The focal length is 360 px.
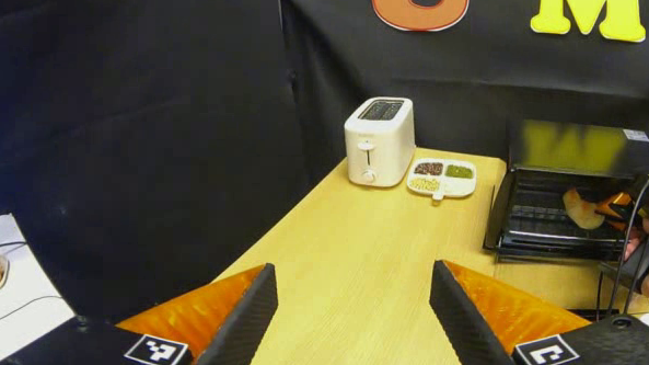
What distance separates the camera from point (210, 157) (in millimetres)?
807

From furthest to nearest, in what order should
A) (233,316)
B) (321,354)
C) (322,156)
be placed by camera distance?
(322,156), (321,354), (233,316)

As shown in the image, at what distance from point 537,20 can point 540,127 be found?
0.39 m

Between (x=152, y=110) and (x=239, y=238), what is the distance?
46.9 cm

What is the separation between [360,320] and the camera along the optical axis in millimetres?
425

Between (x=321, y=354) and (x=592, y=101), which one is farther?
(x=592, y=101)

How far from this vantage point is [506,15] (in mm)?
665

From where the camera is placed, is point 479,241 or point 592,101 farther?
point 592,101

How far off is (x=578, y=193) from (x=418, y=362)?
34.5cm

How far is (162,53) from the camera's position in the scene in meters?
0.62

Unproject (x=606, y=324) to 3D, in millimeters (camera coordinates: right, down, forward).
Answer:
(78, 53, 69)

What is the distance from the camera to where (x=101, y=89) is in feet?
1.78

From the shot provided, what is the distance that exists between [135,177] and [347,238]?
0.46m

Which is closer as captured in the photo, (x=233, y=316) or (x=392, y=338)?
(x=233, y=316)

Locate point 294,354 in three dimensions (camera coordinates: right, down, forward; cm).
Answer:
(-4.2, 24.3, 38.4)

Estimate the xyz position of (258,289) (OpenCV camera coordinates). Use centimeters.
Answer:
(-2.7, 4.9, 13.3)

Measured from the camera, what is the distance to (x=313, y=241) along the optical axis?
1.881 feet

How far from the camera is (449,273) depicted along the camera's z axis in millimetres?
134

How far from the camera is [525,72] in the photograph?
0.72 meters

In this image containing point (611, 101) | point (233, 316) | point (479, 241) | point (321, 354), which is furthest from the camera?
point (611, 101)

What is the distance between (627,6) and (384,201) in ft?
2.66

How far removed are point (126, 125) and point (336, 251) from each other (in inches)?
18.95

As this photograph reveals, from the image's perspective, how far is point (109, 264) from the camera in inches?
25.88
